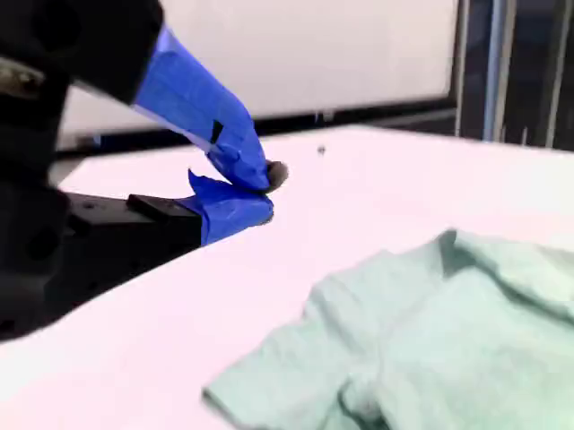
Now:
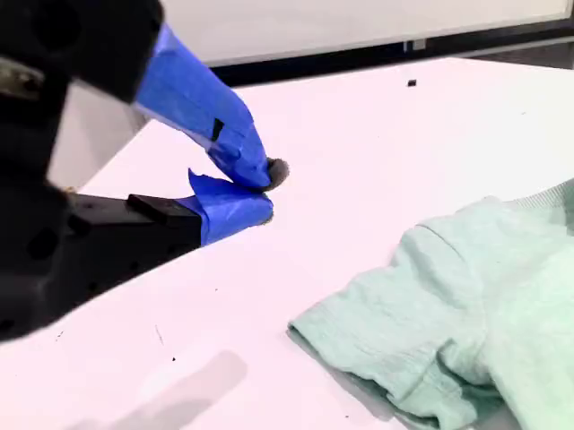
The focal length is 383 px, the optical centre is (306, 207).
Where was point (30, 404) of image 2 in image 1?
out of view
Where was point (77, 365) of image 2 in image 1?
out of view
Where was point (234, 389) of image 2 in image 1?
out of view
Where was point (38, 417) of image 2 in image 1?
out of view
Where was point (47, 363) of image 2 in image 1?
out of view
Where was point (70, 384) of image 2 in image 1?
out of view
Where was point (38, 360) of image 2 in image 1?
out of view
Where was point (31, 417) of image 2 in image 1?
out of view
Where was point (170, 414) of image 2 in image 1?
out of view
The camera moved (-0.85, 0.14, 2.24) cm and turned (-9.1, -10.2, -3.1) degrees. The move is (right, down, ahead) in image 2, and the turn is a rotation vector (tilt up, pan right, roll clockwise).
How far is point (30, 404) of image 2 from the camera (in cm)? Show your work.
Match in image 1: out of view, so can't triangulate
Estimated depth: about 13.7 cm
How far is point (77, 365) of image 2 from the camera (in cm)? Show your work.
Match in image 1: out of view, so can't triangulate
Estimated depth: about 15.2 cm
